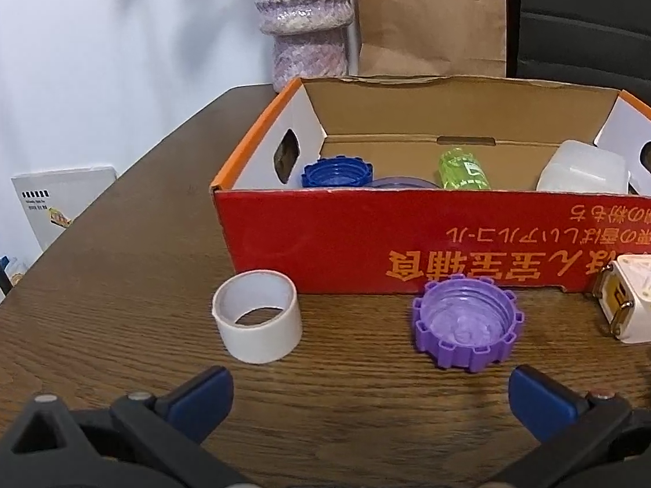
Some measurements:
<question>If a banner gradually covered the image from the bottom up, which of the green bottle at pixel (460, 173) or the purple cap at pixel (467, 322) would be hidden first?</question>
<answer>the purple cap</answer>
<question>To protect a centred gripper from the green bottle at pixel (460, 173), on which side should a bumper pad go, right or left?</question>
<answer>right</answer>
